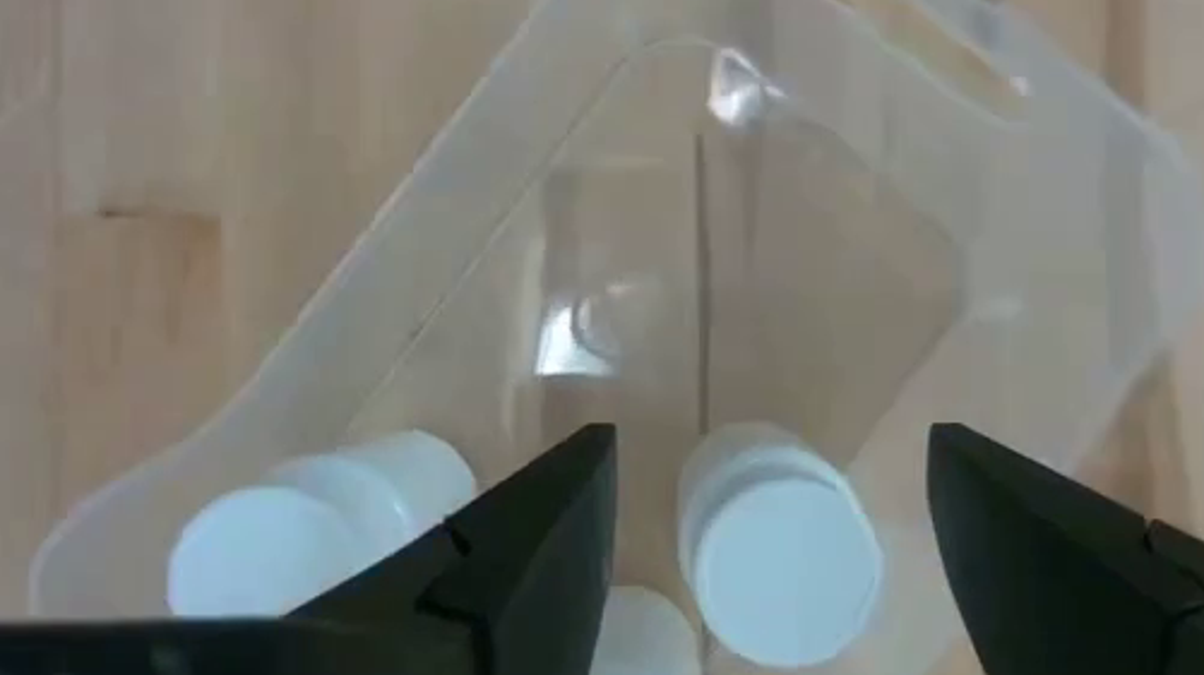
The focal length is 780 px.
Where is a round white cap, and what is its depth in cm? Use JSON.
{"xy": [265, 551], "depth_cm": 14.1}
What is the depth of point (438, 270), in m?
0.216
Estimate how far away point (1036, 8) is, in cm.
22.6
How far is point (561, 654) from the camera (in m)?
0.078
